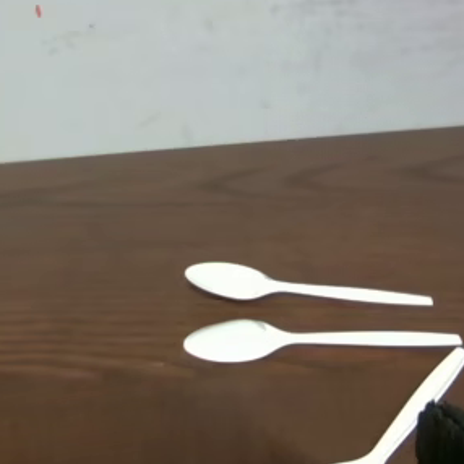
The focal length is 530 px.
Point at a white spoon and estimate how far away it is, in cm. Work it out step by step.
Pixel: (237, 341)
Edges: (184, 341), (461, 341)
Size in pixels = 461 - 184 = 277 px
Physical size ≈ 17.0 cm
Depth = focal length × physical size / size in pixels = 530 × 17.0 / 277 = 32.5 cm
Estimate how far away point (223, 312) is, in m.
0.37
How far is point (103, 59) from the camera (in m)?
0.55
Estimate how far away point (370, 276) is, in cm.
38.0
